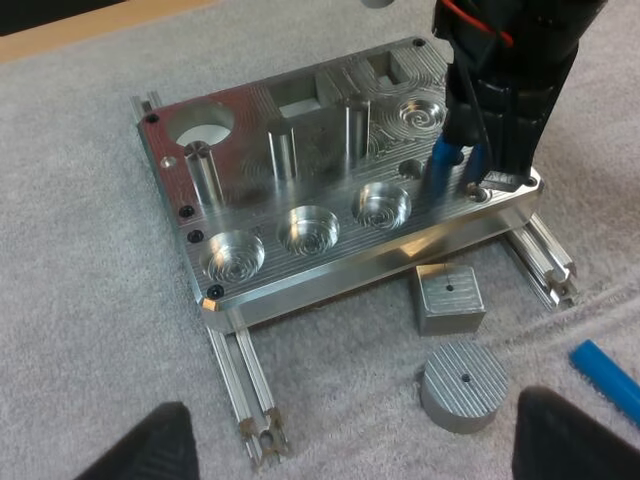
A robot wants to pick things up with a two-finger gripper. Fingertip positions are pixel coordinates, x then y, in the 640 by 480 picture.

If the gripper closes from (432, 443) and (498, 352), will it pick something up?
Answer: Yes

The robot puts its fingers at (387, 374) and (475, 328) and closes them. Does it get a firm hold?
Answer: No

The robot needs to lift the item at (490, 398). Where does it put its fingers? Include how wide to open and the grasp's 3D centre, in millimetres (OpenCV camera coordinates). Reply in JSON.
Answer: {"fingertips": [[408, 366], [515, 417]], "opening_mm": 71, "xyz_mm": [80, 88, 385]}

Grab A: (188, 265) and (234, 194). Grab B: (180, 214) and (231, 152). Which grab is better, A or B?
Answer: B

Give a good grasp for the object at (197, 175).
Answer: [[176, 188], [234, 174]]

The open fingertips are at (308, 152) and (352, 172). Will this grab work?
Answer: No

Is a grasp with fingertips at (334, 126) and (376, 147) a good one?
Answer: Yes

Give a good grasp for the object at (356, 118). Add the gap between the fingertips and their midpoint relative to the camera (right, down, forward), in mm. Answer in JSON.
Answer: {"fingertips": [[328, 135], [382, 136]], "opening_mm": 38, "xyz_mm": [16, -80, 424]}

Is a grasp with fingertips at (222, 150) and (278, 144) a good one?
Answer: No

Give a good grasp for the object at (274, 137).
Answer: [[255, 161], [311, 155]]

